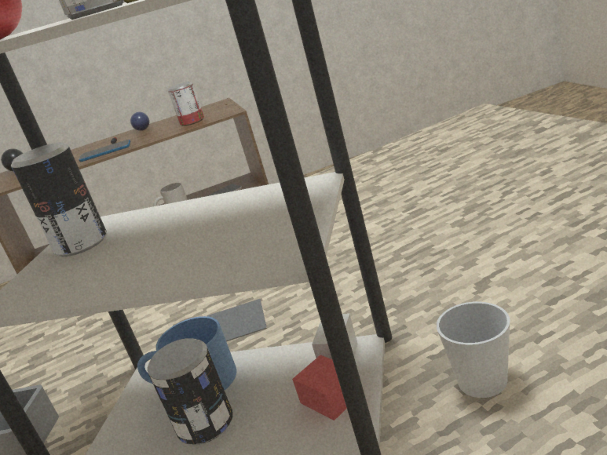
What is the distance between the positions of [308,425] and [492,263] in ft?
1.329

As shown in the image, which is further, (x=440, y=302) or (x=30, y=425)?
(x=440, y=302)

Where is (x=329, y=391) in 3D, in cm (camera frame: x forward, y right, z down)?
(70.2, 3.0, 18.9)

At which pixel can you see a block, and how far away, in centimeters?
(320, 388), 70.9 centimeters

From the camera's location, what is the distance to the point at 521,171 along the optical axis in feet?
3.987

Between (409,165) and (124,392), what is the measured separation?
2.687 feet

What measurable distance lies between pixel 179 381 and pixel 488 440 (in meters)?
0.344

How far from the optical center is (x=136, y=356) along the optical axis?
0.916 m

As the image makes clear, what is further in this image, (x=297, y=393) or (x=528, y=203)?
(x=528, y=203)

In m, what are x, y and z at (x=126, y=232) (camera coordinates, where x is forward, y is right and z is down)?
(0.740, -0.215, 0.006)

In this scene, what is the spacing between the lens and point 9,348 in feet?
3.620

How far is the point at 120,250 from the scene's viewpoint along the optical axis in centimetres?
69.3

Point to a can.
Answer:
(60, 198)

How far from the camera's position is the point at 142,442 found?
2.516 ft

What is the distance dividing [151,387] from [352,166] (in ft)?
2.639

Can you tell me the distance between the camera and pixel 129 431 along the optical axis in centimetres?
79.1

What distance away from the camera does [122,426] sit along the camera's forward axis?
80.5 centimetres

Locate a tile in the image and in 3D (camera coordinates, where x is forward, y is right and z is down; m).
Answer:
(241, 320), at (0.979, -0.100, 0.150)

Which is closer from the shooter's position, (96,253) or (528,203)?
(96,253)

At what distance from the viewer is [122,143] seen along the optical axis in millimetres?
1727

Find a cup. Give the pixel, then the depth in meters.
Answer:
(478, 358), 0.661 meters
